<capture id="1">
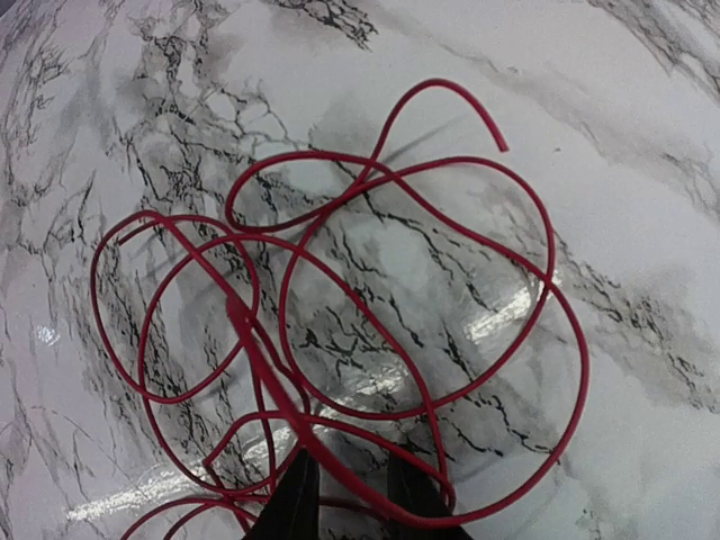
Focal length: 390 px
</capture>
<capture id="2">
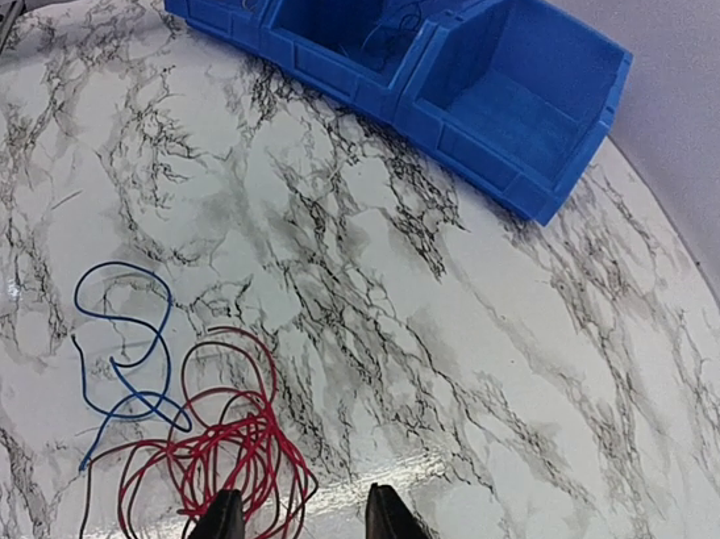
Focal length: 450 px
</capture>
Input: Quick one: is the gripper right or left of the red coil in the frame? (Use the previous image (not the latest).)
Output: right
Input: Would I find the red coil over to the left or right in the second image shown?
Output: left
